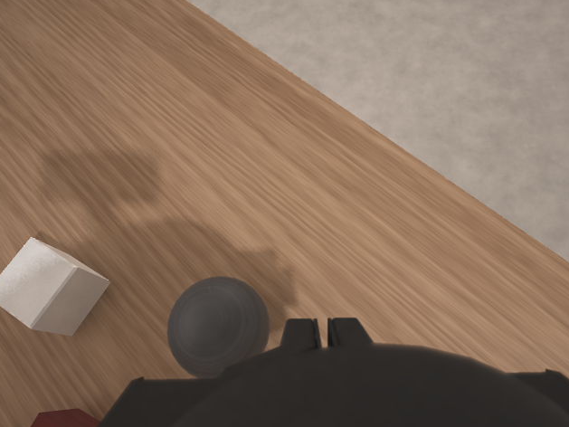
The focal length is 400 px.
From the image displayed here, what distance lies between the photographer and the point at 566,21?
1.238m

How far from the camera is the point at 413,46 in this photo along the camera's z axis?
4.158 ft

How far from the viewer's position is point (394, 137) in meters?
1.149

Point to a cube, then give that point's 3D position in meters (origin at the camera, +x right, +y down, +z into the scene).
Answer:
[47,289], at (-0.137, 0.044, 0.234)

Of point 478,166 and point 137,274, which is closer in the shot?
point 137,274

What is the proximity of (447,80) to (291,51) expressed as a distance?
1.639 ft

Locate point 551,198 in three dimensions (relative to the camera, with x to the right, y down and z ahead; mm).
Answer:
(691, -39, 1028)

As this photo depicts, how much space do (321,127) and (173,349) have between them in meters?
0.187

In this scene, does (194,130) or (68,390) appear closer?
(68,390)

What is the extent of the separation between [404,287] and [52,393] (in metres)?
0.230

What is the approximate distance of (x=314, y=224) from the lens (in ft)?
0.898

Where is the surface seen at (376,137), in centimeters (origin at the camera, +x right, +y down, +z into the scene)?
(6.8, -5.6, 29.4)

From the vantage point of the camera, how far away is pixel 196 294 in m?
0.210

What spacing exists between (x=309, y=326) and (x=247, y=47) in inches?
10.97

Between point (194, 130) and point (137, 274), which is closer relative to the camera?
point (137, 274)

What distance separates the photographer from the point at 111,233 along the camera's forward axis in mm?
289

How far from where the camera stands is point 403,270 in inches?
10.03

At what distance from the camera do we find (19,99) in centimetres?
34.8

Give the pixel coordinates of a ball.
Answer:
(217, 326)
